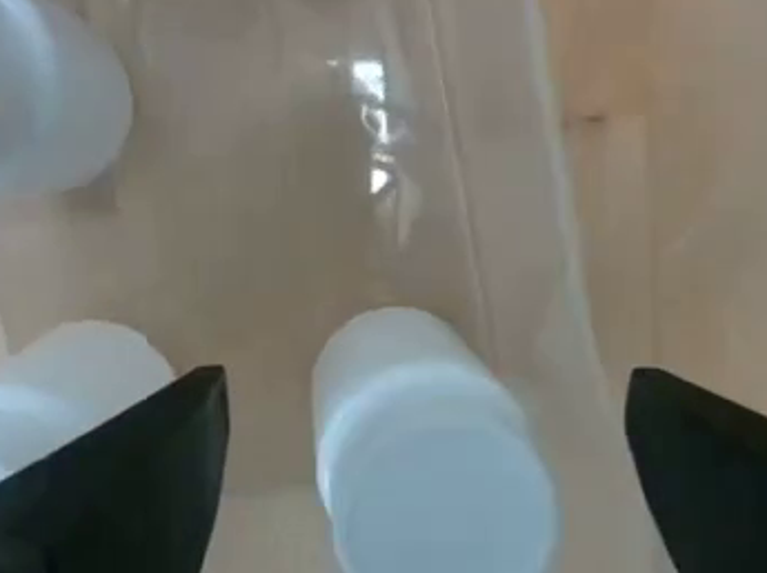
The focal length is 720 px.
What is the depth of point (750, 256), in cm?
19.2
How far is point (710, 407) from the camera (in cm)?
9.0
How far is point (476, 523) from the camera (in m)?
0.114
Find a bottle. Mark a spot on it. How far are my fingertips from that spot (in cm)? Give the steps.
Where the fingertips would meet: at (433, 399), depth ≈ 11.0 cm
Bottle: at (432, 474), depth ≈ 11.3 cm
Forward = object depth − fingertip depth = 11.3 − 11.0 = 0.3 cm
Right of the fingertips ≈ 0.0 cm
Down from the fingertips ≈ 1.2 cm
Total distance = √(forward² + right² + down²) = √(0.3² + 0.0² + 1.2²) = 1.2 cm
